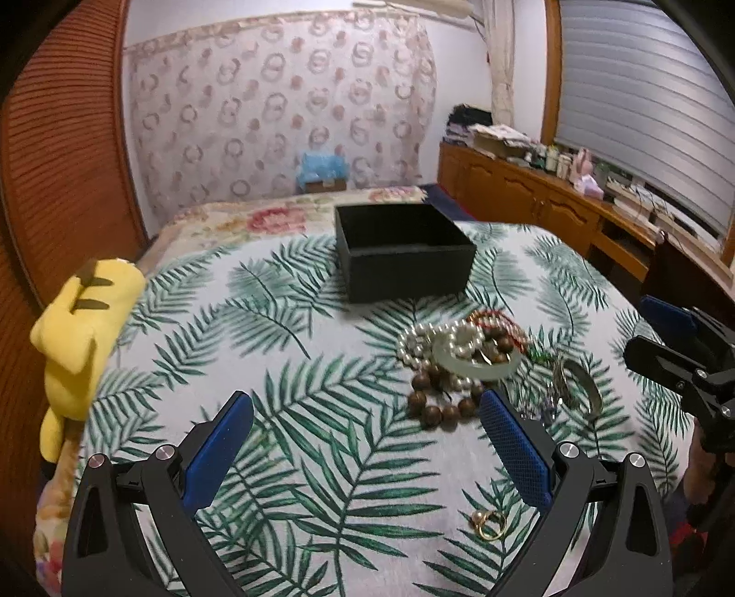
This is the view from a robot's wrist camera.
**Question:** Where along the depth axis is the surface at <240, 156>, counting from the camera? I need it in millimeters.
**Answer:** Roughly 1658 mm.

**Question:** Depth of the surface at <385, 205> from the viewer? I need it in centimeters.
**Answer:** Roughly 33.7 cm.

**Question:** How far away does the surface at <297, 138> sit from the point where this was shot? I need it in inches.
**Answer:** Roughly 68.0 in.

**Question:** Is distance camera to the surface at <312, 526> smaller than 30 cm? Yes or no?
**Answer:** Yes.

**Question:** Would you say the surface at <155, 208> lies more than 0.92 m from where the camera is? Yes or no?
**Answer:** Yes.

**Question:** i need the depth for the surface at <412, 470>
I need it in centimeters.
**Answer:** Roughly 15.6 cm.

